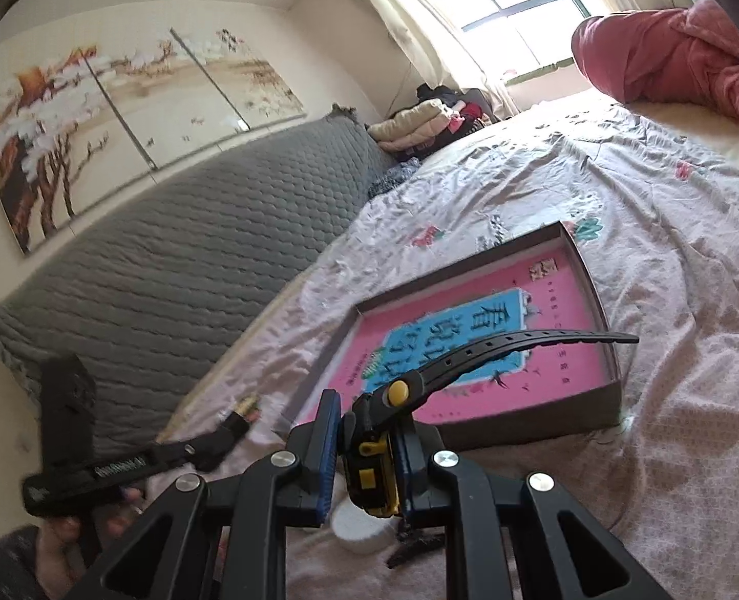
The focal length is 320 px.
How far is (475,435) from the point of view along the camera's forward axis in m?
0.172

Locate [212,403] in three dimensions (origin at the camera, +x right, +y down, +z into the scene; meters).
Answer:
(-0.288, 0.186, 0.501)

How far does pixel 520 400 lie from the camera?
0.615 ft

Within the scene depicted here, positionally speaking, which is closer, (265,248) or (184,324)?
(184,324)

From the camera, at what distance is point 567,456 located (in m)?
0.138

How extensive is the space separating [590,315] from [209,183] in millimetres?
1088

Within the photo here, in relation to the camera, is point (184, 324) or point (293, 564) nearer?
point (293, 564)

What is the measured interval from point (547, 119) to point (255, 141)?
3.890 feet

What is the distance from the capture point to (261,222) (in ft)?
3.305

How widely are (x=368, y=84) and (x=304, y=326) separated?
2.808 metres

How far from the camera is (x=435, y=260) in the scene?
19.62 inches

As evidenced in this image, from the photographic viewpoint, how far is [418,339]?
0.332 meters

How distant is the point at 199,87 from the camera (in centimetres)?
115.1

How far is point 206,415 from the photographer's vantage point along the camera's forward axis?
1.528 ft

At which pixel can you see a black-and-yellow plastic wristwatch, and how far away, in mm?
(377,464), 88 mm

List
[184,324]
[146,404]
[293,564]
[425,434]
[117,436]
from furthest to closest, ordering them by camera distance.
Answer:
[184,324]
[146,404]
[117,436]
[293,564]
[425,434]

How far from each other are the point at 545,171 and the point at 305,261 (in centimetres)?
80.9

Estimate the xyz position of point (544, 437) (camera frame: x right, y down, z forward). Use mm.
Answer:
(106, 81, 155)
